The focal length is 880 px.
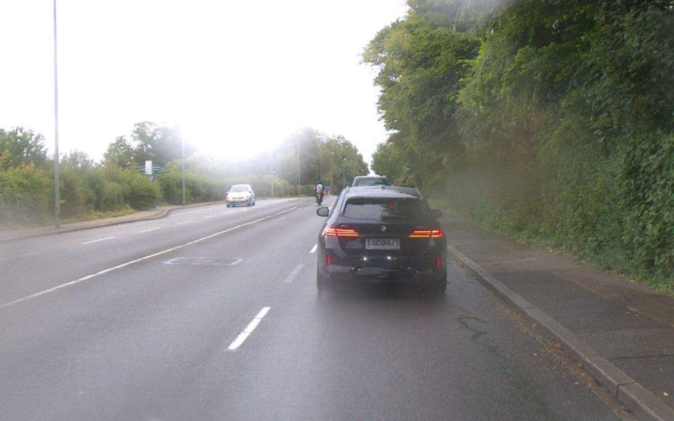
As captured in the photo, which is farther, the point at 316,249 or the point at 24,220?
the point at 24,220

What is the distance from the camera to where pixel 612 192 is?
44.1ft

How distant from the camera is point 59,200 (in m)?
34.4

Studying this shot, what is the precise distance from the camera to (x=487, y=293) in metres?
11.7

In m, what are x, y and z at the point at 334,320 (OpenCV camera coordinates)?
(-0.03, 1.36, 11.55)

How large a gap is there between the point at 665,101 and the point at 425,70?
19642 mm

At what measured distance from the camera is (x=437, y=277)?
38.2 feet

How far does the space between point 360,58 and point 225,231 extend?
104ft

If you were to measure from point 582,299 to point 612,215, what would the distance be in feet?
10.4

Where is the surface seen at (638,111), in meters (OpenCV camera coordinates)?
(3.85, -1.21, 11.04)

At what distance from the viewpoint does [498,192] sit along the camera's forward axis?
77.3 feet

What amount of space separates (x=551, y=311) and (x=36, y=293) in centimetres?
694

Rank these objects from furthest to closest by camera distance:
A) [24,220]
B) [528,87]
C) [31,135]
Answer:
[31,135], [24,220], [528,87]

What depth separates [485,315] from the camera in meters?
10.6

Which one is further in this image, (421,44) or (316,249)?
(421,44)

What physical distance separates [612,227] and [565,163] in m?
2.92

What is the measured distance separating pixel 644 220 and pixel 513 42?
3.71m

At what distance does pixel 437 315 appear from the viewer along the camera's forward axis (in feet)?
38.0

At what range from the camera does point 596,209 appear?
14260 millimetres

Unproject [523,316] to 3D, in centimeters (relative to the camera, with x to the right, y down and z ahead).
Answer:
(224, 121, 1049)

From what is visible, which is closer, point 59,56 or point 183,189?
point 59,56

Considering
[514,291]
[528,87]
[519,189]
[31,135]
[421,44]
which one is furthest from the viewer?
[31,135]

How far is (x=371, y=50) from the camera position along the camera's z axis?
59420 millimetres
